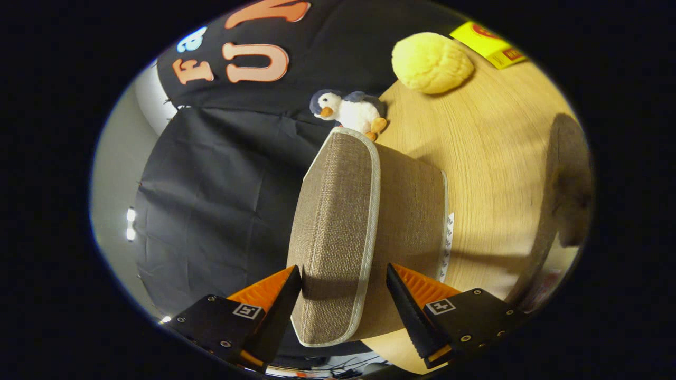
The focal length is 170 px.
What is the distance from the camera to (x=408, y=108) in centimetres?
34.0

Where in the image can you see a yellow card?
(491,45)

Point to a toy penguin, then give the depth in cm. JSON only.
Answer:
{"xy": [348, 111], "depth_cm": 40.0}

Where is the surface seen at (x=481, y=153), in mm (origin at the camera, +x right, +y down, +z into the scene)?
(183, -66, 169)

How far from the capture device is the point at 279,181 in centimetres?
87.6

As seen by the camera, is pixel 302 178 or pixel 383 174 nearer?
pixel 383 174

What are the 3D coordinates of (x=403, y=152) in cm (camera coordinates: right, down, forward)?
(12.9, -11.0, 34.3)

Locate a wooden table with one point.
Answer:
(491, 158)

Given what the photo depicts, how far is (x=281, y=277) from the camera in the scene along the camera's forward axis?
4.55 inches

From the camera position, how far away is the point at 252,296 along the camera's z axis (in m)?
0.083

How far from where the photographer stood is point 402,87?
0.357 metres

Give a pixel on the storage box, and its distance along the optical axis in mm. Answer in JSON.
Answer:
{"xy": [412, 211], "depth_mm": 178}

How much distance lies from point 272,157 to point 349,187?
0.868m

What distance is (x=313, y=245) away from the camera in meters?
0.129

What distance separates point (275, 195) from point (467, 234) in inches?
33.88

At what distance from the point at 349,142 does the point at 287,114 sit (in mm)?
900

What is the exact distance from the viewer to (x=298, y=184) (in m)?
0.899

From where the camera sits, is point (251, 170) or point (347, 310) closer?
point (347, 310)

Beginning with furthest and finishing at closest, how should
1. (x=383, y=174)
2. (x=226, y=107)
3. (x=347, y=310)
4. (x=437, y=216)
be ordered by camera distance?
(x=226, y=107)
(x=437, y=216)
(x=383, y=174)
(x=347, y=310)

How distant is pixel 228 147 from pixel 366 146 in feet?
3.275

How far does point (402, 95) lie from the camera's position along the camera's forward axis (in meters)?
0.362
